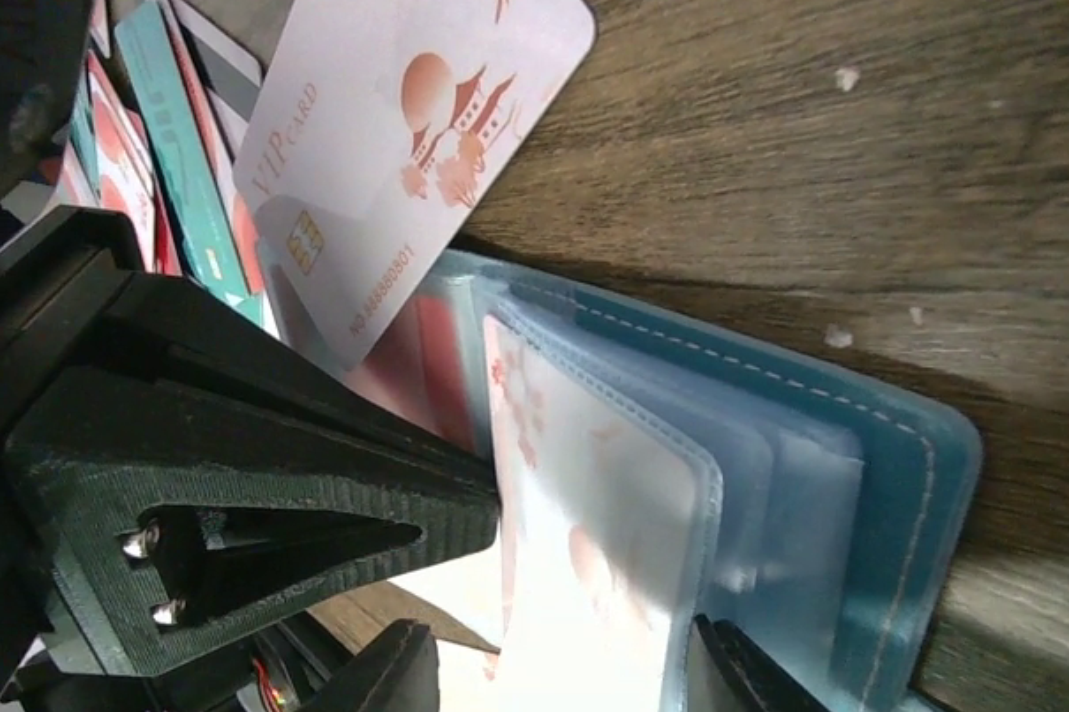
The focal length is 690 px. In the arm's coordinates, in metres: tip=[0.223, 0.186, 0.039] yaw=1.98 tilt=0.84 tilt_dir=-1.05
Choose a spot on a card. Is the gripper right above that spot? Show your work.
Card: pixel (403, 94)
Spot straight below the gripper: (620, 618)
Error right in the image ≈ -0.064 m
Error up in the image ≈ 0.066 m
Image right, in the arm's axes = (cos(yaw), sin(yaw)) = (cos(1.98), sin(1.98)) = (-0.398, 0.917)
Image up, in the arm's axes = (-sin(yaw), cos(yaw)) = (-0.917, -0.398)
Move = error right × image right + error up × image up = -0.064 × (-0.398, 0.917) + 0.066 × (-0.917, -0.398) = (-0.035, -0.085) m
Goal = tip + move = (0.223, 0.186) + (-0.035, -0.085) = (0.188, 0.101) m
Distance to move = √((-0.035)² + (-0.085)²) = 0.092 m
Lined up (within 0.02 m)? 0.092 ≥ 0.02, so no
